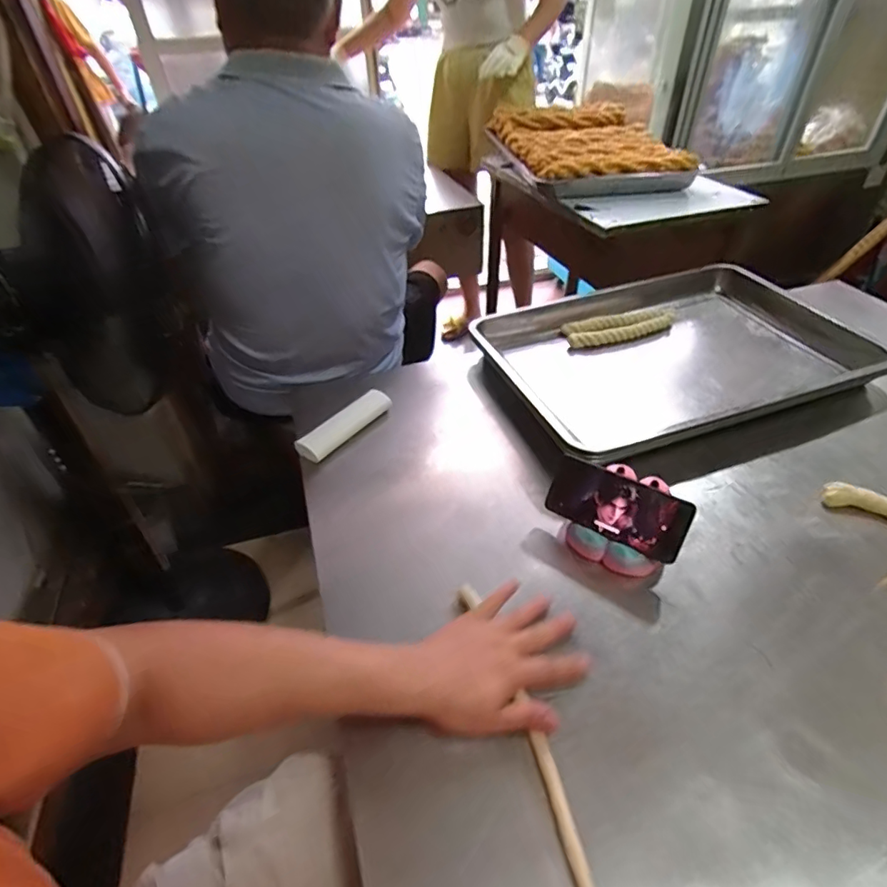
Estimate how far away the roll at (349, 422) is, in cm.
77.7
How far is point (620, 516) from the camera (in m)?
0.59
